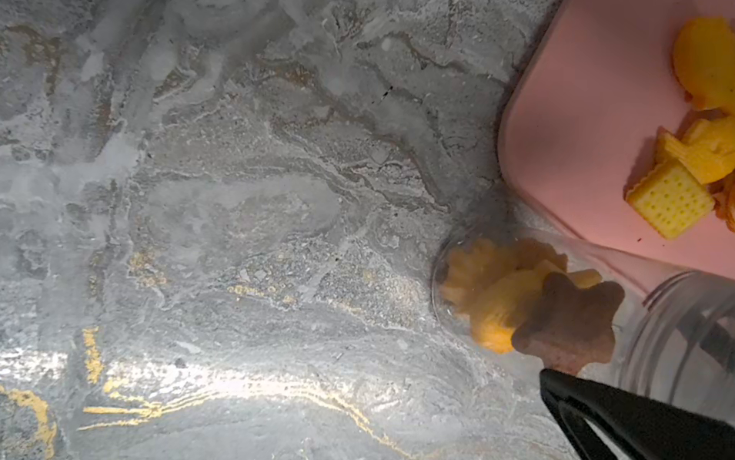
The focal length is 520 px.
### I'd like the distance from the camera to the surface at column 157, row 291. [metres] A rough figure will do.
0.21 m.

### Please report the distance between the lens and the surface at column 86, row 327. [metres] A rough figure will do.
0.20 m.

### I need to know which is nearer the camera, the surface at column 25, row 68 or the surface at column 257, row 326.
The surface at column 25, row 68.

